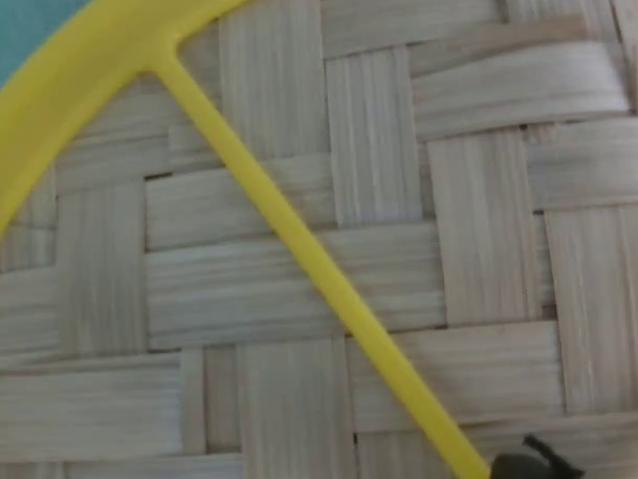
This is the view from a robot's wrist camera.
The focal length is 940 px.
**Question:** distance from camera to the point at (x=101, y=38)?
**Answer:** About 0.145 meters.

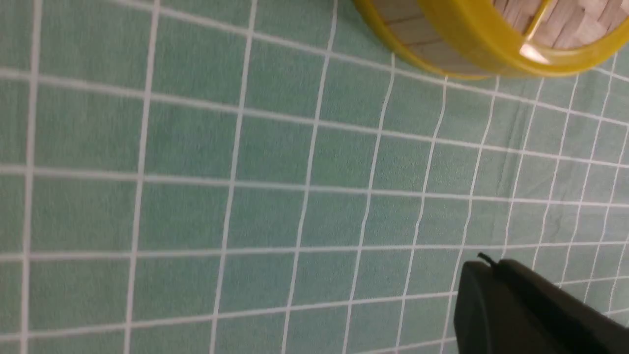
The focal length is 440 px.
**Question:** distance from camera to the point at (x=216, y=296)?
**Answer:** About 0.261 meters.

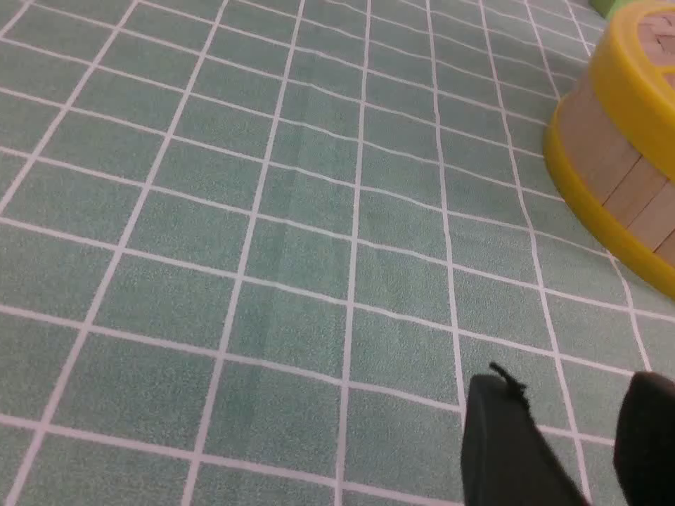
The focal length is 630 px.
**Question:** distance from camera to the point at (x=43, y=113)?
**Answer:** About 0.284 meters.

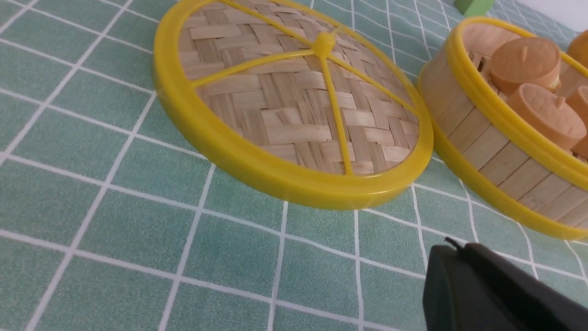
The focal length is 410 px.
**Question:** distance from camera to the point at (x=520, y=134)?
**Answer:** About 0.293 meters.

